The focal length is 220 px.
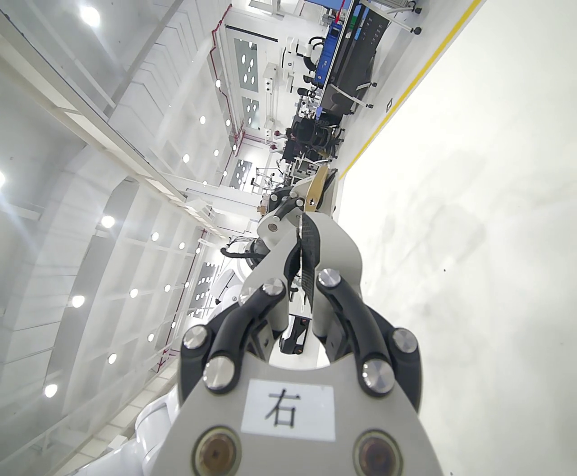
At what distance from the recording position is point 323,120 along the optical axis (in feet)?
14.859

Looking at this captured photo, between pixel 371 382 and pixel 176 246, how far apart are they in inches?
254.31

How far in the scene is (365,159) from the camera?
1.741 feet

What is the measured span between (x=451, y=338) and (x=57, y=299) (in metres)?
4.226

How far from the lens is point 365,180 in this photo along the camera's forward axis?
504 millimetres

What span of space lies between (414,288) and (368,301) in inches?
4.72

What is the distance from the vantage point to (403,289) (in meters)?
0.293

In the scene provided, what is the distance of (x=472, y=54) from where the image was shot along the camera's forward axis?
24.2cm

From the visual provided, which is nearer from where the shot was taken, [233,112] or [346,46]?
[346,46]

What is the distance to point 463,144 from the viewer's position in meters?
0.241

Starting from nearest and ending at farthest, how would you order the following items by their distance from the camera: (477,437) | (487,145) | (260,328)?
(260,328)
(477,437)
(487,145)

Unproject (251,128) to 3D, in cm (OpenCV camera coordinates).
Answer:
(-112.6, -306.9, 661.6)

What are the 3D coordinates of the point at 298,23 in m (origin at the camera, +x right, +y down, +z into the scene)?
(0.229, -4.837, 4.863)

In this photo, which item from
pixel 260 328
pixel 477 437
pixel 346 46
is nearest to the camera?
pixel 260 328

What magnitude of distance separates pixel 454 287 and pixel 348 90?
3.791 meters

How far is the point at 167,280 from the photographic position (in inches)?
212.42

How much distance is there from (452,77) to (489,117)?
0.362 ft

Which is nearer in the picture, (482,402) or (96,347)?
(482,402)

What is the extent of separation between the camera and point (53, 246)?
2529 millimetres

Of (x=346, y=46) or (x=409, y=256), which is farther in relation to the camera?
(x=346, y=46)

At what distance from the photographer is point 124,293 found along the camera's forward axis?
4016 millimetres

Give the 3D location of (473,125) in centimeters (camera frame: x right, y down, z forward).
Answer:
(20.7, -11.4, 22.9)

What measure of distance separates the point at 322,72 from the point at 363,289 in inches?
135.76
